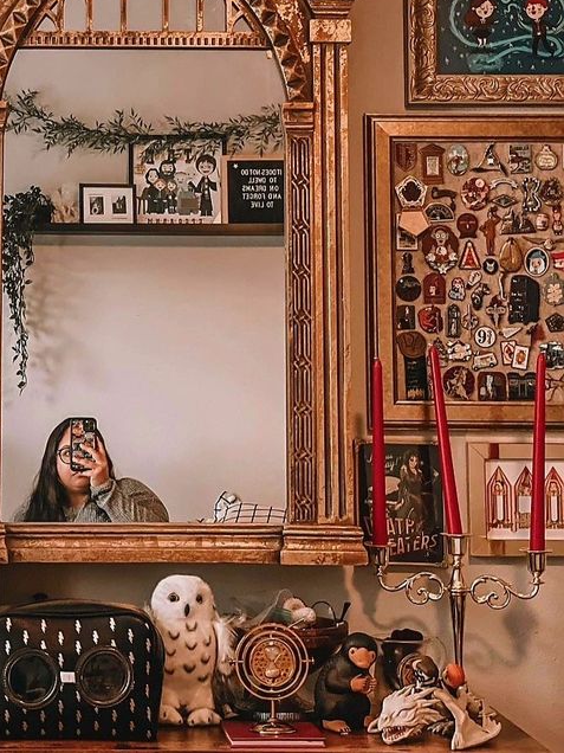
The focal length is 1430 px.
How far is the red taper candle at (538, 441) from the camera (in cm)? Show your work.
Opposite edges: (538, 355), (536, 553)
Actual span ≈ 32.8 cm
Span in pixels = √((538 - 536)² + (553 - 355)²) = 198 px
Distance = focal length · actual span / span in pixels = 1430 · 32.8 / 198 = 236.9 cm
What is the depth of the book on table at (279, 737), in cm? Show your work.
Opposite edges: (224, 736), (325, 736)
Actual span ≈ 14.8 cm
Span in pixels = 325 - 224 = 101 px
Distance = focal length · actual span / span in pixels = 1430 · 14.8 / 101 = 209.5 cm
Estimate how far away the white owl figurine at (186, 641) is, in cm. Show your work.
Opposite edges: (185, 574), (200, 726)
Actual span ≈ 23.5 cm
Span in pixels = √((200 - 185)² + (726 - 574)²) = 153 px
Distance = focal length · actual span / span in pixels = 1430 · 23.5 / 153 = 219.6 cm
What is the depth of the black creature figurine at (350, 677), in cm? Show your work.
Opposite edges: (358, 632), (338, 734)
Actual span ≈ 15.9 cm
Span in pixels = √((358 - 338)² + (734 - 632)²) = 104 px
Distance = focal length · actual span / span in pixels = 1430 · 15.9 / 104 = 218.6 cm
